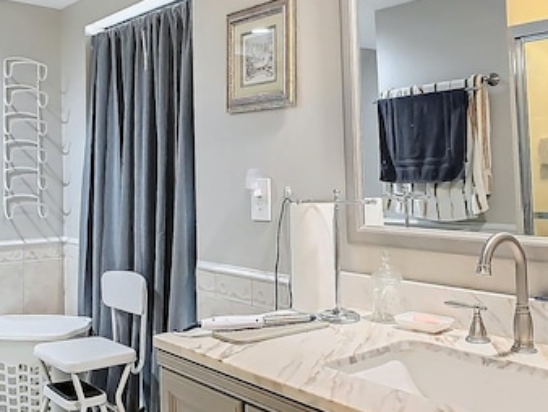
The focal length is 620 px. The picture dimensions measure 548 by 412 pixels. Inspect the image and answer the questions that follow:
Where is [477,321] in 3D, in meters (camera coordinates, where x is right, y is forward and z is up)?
(0.46, 1.43, -0.27)

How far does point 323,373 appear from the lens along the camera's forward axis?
1224 mm

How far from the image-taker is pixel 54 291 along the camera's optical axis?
3.25 meters

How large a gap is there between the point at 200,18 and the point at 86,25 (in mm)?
958

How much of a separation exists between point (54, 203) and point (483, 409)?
2.58 metres

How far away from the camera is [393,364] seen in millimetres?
1419

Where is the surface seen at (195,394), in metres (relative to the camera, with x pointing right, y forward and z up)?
(-0.18, 1.40, -0.43)

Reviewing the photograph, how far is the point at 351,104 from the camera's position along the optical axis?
5.89ft

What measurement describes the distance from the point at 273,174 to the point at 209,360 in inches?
33.6

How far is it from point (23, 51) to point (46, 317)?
1357mm

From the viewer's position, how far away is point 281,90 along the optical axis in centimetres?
200

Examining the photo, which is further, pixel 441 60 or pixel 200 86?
pixel 200 86

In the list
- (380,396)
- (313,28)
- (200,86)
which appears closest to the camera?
(380,396)

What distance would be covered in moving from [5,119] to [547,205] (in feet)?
8.50

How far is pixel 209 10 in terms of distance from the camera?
2.31m

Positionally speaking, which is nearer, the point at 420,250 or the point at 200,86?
the point at 420,250

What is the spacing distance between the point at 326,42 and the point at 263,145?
409mm

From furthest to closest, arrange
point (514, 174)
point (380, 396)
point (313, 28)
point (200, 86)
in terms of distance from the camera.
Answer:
point (200, 86), point (313, 28), point (514, 174), point (380, 396)

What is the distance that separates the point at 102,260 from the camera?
2885mm

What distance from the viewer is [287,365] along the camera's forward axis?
4.19 feet

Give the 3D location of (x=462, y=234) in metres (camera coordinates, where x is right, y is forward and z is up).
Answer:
(0.47, 1.58, -0.07)

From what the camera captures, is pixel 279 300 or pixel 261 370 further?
pixel 279 300

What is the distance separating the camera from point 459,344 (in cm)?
140
